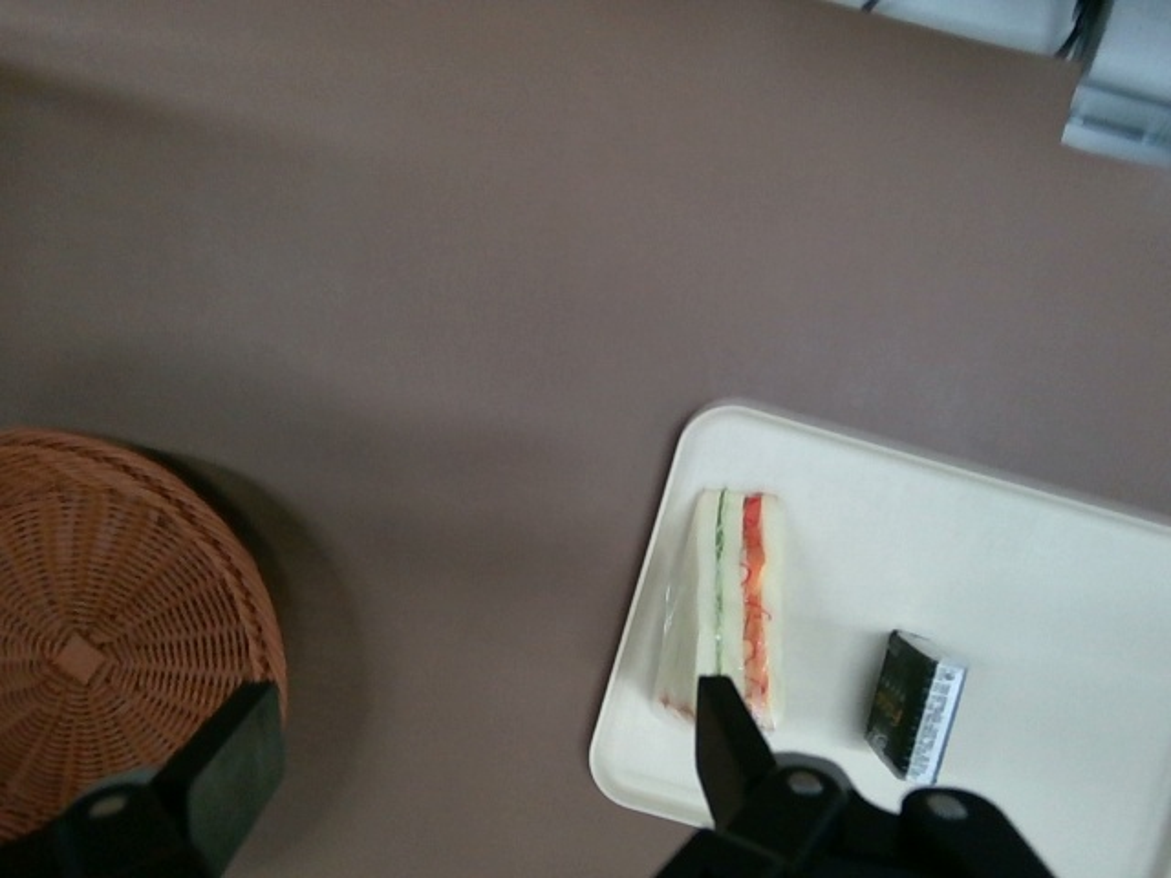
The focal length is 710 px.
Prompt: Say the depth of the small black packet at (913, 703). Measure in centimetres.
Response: In camera coordinates, the small black packet at (913, 703) has a depth of 40.6 cm.

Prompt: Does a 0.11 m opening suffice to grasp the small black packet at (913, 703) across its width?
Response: yes

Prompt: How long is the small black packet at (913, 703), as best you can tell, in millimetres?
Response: The physical length of the small black packet at (913, 703) comes to roughly 78 mm.

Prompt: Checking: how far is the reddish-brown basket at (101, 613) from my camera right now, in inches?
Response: Looking through the camera, the reddish-brown basket at (101, 613) is about 17.4 in away.

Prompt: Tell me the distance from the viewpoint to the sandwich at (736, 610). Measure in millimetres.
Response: The depth of the sandwich at (736, 610) is 383 mm.

